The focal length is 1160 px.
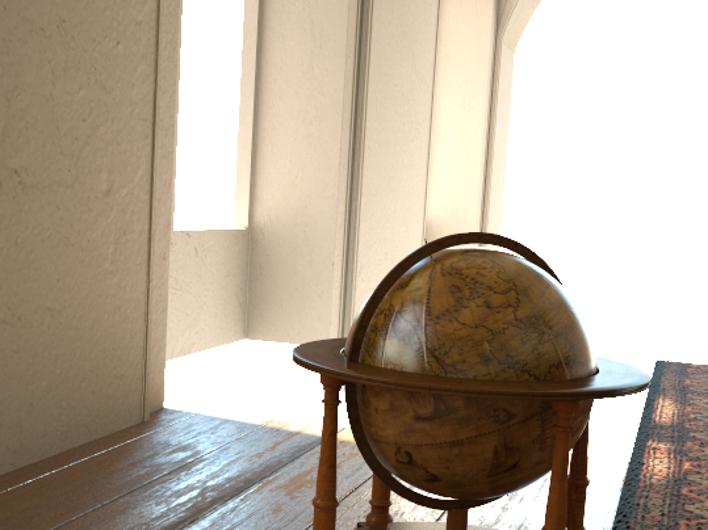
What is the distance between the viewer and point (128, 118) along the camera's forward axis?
7.06 meters

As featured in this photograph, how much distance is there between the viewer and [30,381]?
618cm

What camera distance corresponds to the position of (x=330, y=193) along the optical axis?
1164 centimetres

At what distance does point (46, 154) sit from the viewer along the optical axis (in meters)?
6.21

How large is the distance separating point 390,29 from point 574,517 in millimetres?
8974

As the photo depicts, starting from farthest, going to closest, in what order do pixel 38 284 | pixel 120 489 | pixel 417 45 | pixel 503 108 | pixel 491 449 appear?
pixel 503 108, pixel 417 45, pixel 38 284, pixel 120 489, pixel 491 449

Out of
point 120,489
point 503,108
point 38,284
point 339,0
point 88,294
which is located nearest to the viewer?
point 120,489

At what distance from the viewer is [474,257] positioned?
401cm

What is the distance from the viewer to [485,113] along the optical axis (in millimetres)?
19102

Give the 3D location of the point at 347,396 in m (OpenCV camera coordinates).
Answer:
(-0.02, 0.45, 3.95)

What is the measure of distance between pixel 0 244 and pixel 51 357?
0.82 meters

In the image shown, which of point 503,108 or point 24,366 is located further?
point 503,108

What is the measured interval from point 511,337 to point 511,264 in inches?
13.0

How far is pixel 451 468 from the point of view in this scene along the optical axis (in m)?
3.86

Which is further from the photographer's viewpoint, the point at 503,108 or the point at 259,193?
the point at 503,108

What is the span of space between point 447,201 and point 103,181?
1287cm

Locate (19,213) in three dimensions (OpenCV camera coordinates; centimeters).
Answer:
(-171, -26, 598)

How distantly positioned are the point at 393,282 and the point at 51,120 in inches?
116

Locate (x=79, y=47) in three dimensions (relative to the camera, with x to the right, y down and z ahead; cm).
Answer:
(-150, -118, 647)

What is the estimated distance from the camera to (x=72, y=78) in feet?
21.1

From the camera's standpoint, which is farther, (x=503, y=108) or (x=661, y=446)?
(x=503, y=108)

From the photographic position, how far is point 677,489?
6406 mm

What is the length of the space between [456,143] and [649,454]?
40.5 feet
